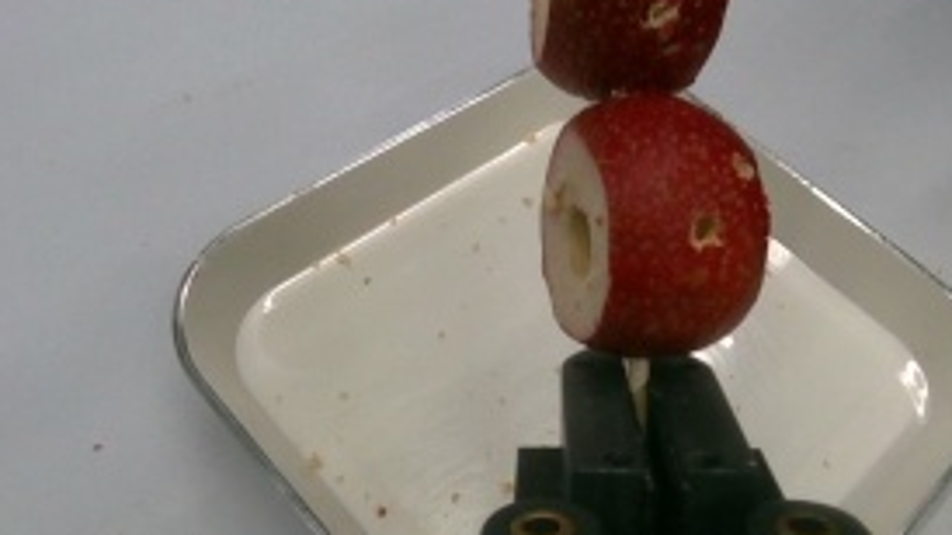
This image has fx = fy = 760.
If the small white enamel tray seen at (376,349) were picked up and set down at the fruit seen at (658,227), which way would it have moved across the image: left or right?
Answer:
right
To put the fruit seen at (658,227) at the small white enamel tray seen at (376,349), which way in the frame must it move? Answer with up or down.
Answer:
down
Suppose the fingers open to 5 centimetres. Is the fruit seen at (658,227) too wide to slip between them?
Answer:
nope
